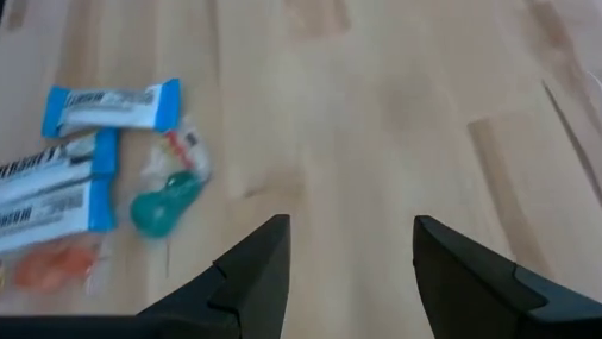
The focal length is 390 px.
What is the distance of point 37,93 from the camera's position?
0.926ft

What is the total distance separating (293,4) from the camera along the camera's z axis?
256 millimetres

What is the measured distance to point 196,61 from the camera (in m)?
0.26

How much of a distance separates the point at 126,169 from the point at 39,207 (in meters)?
0.05

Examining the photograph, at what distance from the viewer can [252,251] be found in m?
0.08

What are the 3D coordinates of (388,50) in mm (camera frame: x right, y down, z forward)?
(51, -69, 223)

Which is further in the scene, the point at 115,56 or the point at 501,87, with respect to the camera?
the point at 115,56

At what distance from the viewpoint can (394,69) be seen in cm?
21.7

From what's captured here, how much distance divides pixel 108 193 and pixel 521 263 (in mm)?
217

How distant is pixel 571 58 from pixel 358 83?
4.39 inches

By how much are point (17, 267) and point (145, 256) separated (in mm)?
76

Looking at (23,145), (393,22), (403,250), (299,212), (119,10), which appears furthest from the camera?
(119,10)

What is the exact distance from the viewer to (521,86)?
19.4cm

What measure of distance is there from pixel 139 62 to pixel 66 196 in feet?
0.33

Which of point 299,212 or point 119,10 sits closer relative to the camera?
point 299,212

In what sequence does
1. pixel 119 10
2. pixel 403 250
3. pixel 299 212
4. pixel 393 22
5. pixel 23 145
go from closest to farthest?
pixel 403 250, pixel 299 212, pixel 393 22, pixel 23 145, pixel 119 10

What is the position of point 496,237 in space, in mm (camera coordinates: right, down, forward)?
(88, 30, 169)

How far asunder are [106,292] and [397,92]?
0.19 metres

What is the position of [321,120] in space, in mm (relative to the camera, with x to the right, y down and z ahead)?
(12, -27, 216)

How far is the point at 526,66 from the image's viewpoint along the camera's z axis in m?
0.20

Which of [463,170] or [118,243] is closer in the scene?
[463,170]

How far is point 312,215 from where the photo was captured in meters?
0.20

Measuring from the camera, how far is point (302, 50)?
23.9 centimetres
